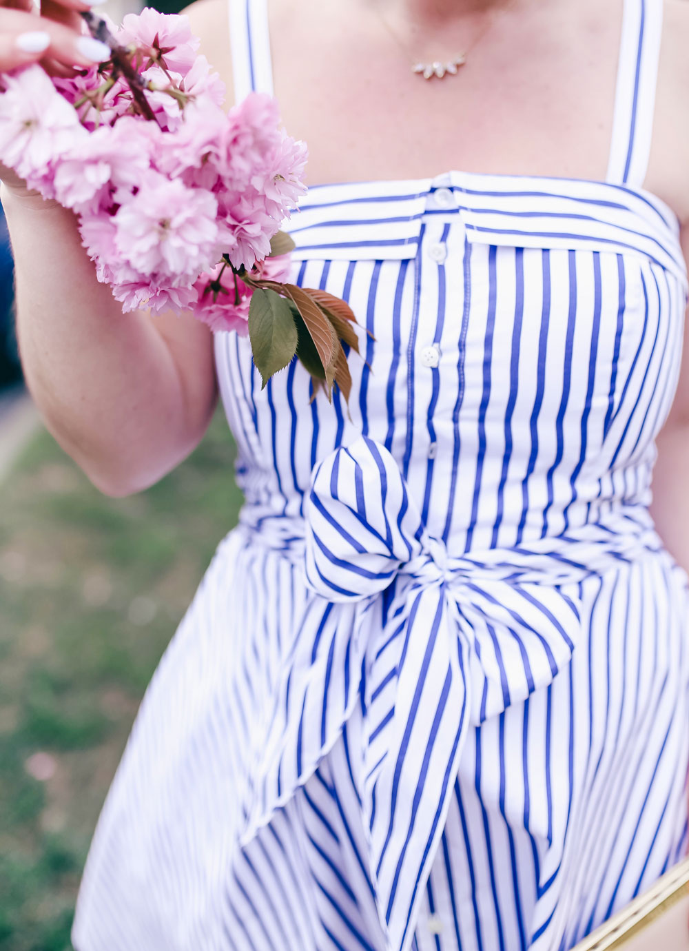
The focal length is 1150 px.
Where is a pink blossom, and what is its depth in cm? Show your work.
Pixel: (167, 228)
Edge pixels: (119, 208), (217, 250)
Size in the image = sqrt((217 - 119)^2 + (250 - 208)^2) = 107 px
Actual size: about 5.3 cm
Distance = focal length * actual size / size in the image = 1150 * 5.3 / 107 = 57.0 cm
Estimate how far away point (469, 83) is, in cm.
91.3
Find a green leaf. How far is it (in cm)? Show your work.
Pixel: (271, 333)
Edge pixels: (264, 386), (269, 290)
Size in the image = sqrt((269 - 264)^2 + (386 - 290)^2) = 96 px
Actual size: about 5.5 cm
Distance = focal length * actual size / size in the image = 1150 * 5.5 / 96 = 65.9 cm
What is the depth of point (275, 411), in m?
0.89
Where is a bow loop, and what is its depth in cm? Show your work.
Pixel: (360, 523)
Edge pixels: (353, 599), (368, 437)
Size in the image = sqrt((368 - 353)^2 + (599 - 437)^2) = 163 px
Actual size: about 11.7 cm
Distance = focal length * actual size / size in the image = 1150 * 11.7 / 163 = 82.5 cm
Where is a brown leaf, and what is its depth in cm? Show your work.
Pixel: (317, 329)
Edge pixels: (295, 284), (328, 395)
Size in the image = sqrt((328 - 295)^2 + (395 - 284)^2) = 116 px
Actual size: about 6.8 cm
Distance = focal length * actual size / size in the image = 1150 * 6.8 / 116 = 67.4 cm
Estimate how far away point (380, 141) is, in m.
0.90
